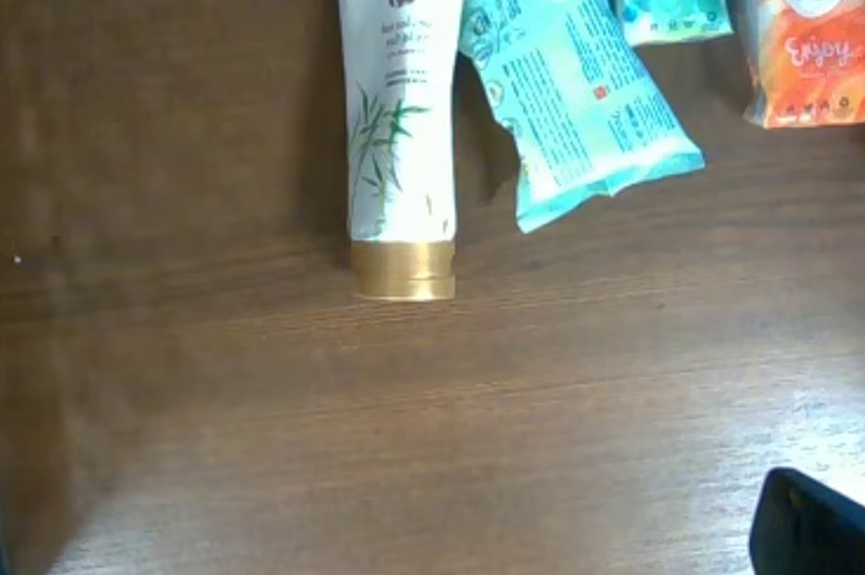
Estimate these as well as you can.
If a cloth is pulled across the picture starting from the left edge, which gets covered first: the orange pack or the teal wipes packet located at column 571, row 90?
The teal wipes packet.
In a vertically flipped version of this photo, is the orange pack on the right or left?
Right.
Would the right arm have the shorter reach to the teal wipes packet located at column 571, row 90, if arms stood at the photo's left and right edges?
Yes.
